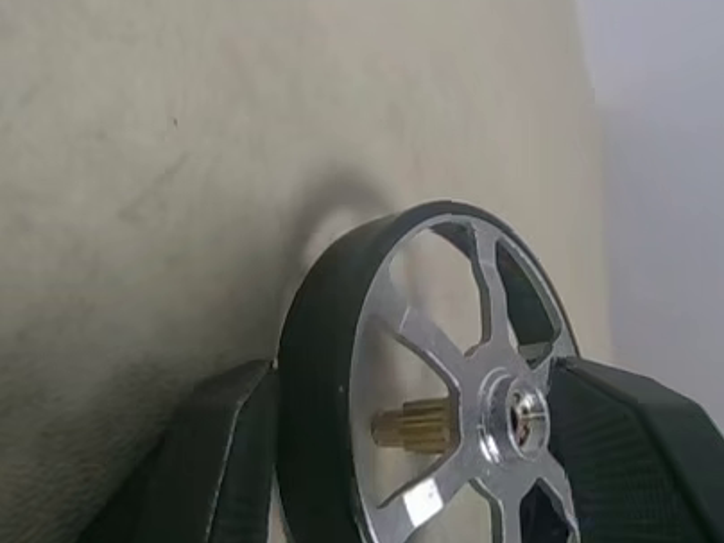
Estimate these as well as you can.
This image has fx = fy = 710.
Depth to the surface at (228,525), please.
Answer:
Approximately 7.0 cm
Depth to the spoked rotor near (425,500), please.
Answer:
Approximately 10.9 cm
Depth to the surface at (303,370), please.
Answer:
Approximately 10.5 cm
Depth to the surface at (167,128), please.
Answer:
Approximately 9.8 cm
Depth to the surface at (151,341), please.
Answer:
Approximately 8.7 cm
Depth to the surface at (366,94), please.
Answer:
Approximately 16.2 cm
